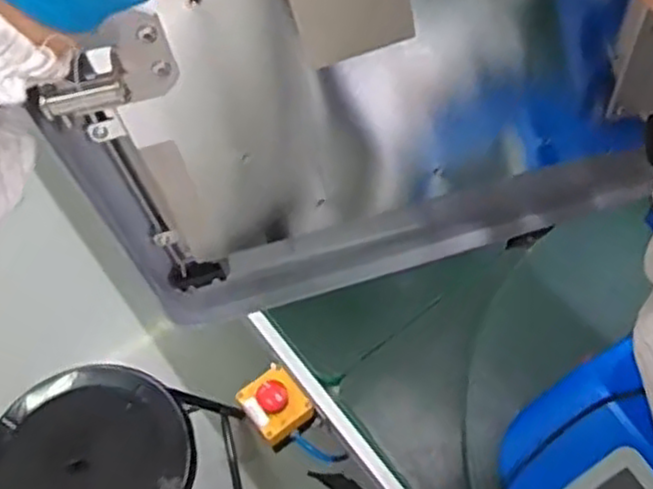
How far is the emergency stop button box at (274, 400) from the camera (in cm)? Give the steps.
Edge pixels: (255, 378), (298, 430)
Actual size ≈ 9.0 cm
Apparent size = √((298 − 255)² + (430 − 378)²) = 67 px
Focal length ≈ 740 px
Depth = focal length × actual size / apparent size = 740 × 9.0 / 67 = 99.4 cm
